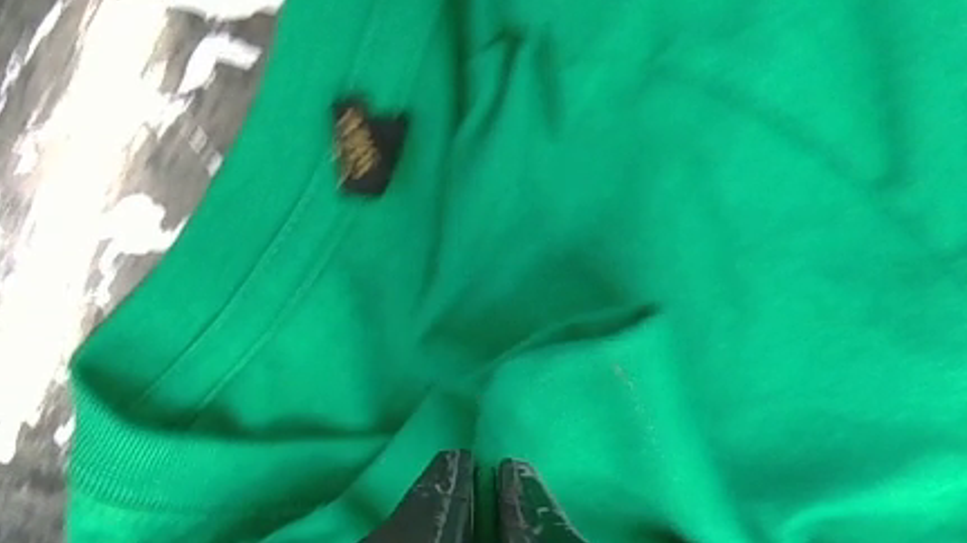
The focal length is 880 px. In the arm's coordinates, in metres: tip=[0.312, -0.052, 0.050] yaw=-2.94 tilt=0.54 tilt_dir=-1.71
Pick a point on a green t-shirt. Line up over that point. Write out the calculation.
Green t-shirt: at (790, 225)
Where the gripper would land: (466, 431)
Error right in the picture ≈ 0.066 m
Error up in the picture ≈ 0.037 m
Picture right, in the arm's axes = (cos(yaw), sin(yaw)) = (cos(-2.94), sin(-2.94)) = (-0.980, -0.200)
Picture up, in the arm's axes = (-sin(yaw), cos(yaw)) = (0.200, -0.980)
Move = error right × picture right + error up × picture up = 0.066 × (-0.980, -0.200) + 0.037 × (0.200, -0.980) = (-0.057, -0.049) m
Target = tip + move = (0.312, -0.052) + (-0.057, -0.049) = (0.255, -0.101) m
Length of the move = √((-0.057)² + (-0.049)²) = 0.075 m
Lined up already (within 0.02 m)? 0.075 ≥ 0.02, so no
